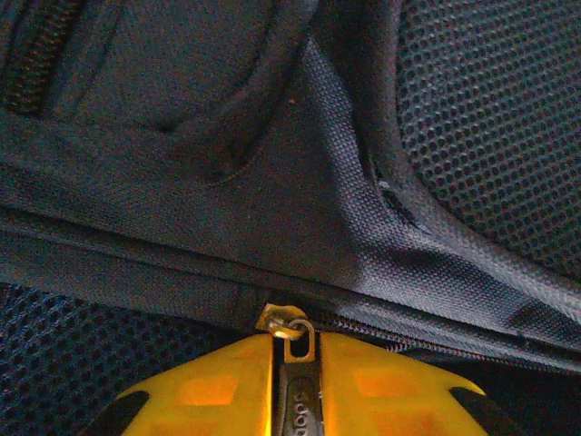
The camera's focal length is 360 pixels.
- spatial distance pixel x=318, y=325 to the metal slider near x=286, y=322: 0.009 meters
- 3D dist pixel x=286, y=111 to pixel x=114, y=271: 0.056 meters
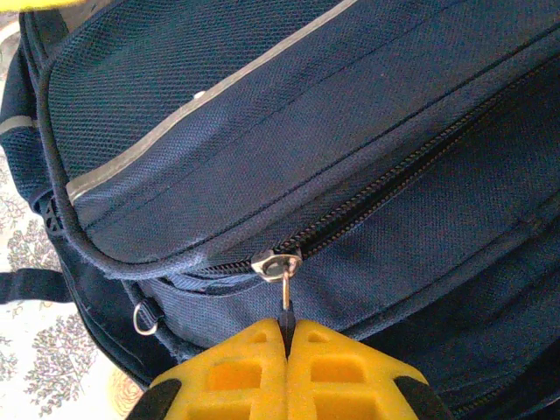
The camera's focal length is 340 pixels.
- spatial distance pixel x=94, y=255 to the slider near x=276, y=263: 0.058 meters
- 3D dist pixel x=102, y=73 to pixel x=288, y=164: 0.098 meters
